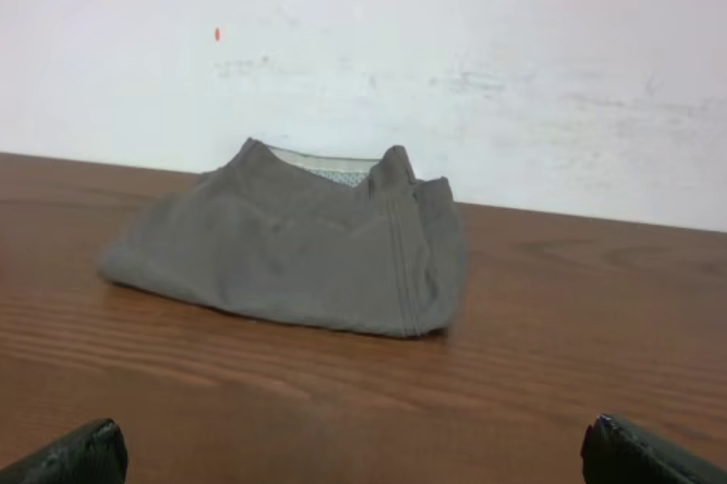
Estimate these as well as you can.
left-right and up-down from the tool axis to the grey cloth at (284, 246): 2.6 inches to the left, 4.1 inches down.
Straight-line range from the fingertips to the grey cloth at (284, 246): 14.1 inches.
